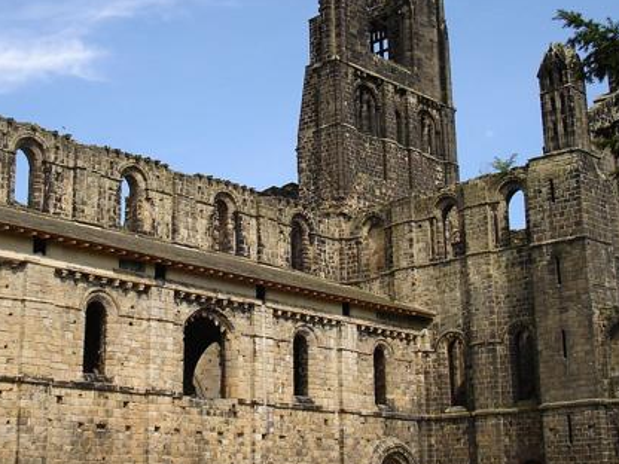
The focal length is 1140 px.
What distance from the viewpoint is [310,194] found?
151ft

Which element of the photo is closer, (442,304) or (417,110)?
(442,304)

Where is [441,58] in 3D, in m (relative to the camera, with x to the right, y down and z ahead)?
(5.96, -7.86, 52.11)

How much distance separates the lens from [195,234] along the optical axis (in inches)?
1558

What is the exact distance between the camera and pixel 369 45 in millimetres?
49038

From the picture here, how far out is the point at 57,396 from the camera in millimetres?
29360

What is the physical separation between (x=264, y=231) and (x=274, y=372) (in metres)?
8.04

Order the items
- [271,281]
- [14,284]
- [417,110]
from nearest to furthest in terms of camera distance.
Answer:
[14,284] → [271,281] → [417,110]

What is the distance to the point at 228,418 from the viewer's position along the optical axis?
3373cm

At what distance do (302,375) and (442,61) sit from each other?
20.4m

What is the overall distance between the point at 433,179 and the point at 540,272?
1215 centimetres

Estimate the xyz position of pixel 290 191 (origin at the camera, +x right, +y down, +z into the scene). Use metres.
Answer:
(-0.78, -1.71, 47.88)

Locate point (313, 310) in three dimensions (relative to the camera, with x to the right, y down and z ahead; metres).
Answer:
(0.12, 2.54, 37.33)

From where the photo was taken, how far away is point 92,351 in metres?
32.2

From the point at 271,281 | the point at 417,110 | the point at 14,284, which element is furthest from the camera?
the point at 417,110

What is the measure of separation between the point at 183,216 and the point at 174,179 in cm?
133

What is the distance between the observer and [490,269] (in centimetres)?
3986

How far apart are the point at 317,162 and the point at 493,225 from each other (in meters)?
8.75

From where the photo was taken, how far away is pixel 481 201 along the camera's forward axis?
1600 inches

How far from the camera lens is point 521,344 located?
39.0 m

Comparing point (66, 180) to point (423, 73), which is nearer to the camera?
point (66, 180)

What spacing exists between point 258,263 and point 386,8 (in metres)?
16.6
